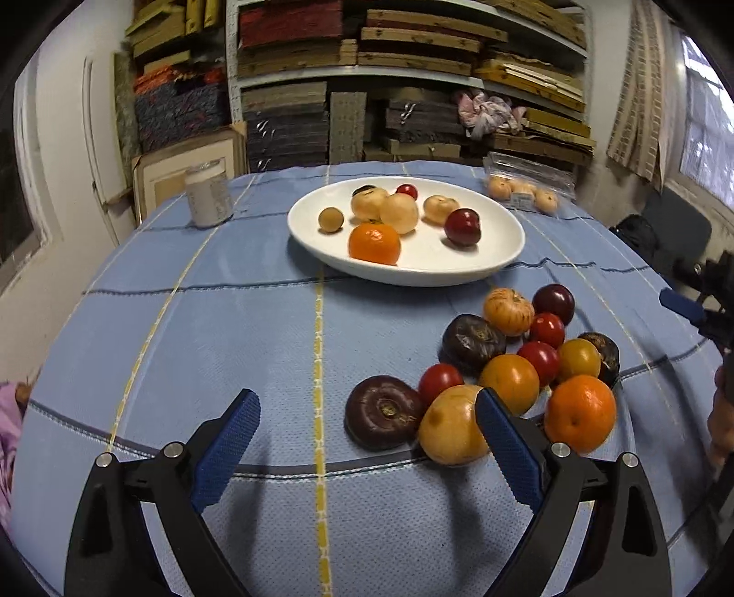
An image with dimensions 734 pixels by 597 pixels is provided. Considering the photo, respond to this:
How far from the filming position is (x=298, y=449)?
14.2cm

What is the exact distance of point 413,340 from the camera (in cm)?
20.2

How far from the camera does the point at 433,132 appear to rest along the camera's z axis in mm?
1126

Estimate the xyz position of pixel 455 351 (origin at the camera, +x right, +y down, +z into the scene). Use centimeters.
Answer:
(5.5, 2.5, 17.2)

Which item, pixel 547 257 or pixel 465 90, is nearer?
pixel 547 257

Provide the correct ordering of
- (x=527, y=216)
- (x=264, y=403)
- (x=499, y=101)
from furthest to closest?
(x=499, y=101) → (x=527, y=216) → (x=264, y=403)

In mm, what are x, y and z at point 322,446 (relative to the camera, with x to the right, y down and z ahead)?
(-26, 75, 144)

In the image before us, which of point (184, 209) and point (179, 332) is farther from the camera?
point (184, 209)

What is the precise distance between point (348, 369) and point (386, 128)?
1312 millimetres

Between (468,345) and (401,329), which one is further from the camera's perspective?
(401,329)

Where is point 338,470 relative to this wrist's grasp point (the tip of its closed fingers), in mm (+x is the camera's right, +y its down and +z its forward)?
(-16, 50, 4)

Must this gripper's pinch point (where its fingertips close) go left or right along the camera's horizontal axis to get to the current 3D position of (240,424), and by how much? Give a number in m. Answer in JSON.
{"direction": "left", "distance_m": 0.047}

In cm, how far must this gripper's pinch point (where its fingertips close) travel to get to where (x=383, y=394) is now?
2.2

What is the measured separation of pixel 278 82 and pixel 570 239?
129.9cm

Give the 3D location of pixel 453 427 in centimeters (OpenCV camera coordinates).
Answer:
(3.9, 5.3, 11.8)

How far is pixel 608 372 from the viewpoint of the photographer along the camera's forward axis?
15.4cm

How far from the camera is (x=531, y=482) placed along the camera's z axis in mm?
60

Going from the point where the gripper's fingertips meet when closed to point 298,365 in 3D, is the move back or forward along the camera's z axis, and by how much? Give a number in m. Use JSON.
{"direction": "forward", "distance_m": 0.054}

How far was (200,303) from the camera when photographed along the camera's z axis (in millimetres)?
229

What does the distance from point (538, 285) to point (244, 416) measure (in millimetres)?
282

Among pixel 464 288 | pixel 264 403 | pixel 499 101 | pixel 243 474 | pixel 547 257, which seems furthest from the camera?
pixel 499 101

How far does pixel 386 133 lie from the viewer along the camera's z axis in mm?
1197

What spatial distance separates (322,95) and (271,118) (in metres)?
0.257

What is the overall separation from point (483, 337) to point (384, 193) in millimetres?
204

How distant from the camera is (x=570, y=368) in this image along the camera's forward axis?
149 millimetres

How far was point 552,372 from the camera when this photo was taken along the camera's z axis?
15.1cm
